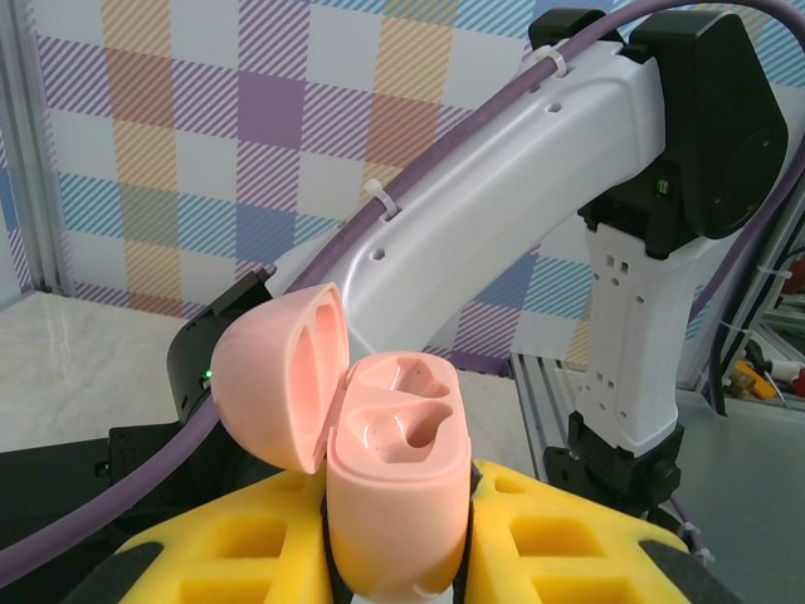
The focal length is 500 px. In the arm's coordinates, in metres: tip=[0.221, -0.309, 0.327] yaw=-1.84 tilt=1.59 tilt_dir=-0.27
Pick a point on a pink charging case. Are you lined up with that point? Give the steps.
Pink charging case: at (396, 485)
Spot straight below the gripper: (399, 490)
Gap right in the image ≈ -0.004 m
Gap up in the image ≈ -0.024 m
Image right, in the arm's axes = (cos(yaw), sin(yaw)) = (cos(-1.84), sin(-1.84)) = (-0.266, -0.964)
Image up, in the arm's axes = (-sin(yaw), cos(yaw)) = (0.964, -0.266)
Move = gap right × image right + gap up × image up = -0.004 × (-0.266, -0.964) + (-0.024) × (0.964, -0.266) = (-0.022, 0.010) m
New position = tip + move = (0.221, -0.309) + (-0.022, 0.010) = (0.199, -0.299) m
Length of the move = √((-0.022)² + 0.010²) = 0.024 m
Lined up (within 0.02 m)? 0.024 ≥ 0.02, so no
